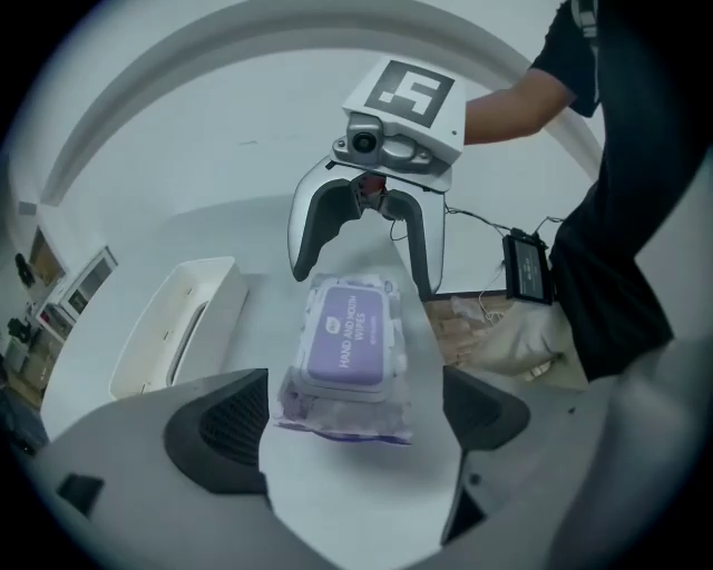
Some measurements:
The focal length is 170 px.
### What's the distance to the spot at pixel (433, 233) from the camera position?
4.6 in.

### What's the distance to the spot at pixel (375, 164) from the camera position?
4.7 in.

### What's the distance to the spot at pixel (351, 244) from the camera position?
13.3 in.

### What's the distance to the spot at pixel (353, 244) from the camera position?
13.3 in.

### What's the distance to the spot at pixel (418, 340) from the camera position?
8.0 in.

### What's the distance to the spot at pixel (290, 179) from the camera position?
23.9 in.

